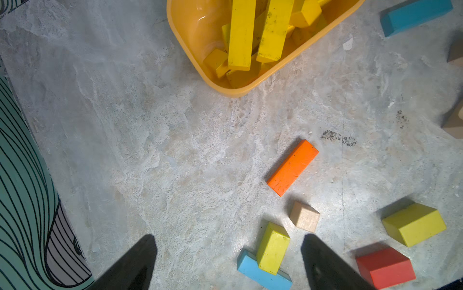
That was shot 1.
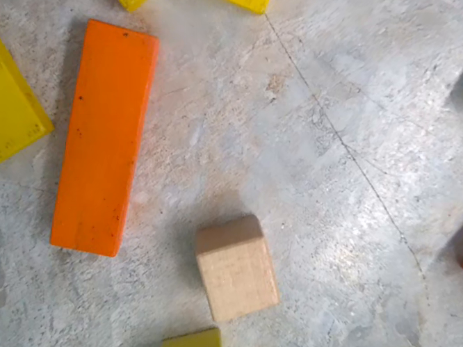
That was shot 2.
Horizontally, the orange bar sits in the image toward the left.
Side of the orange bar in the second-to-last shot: right.
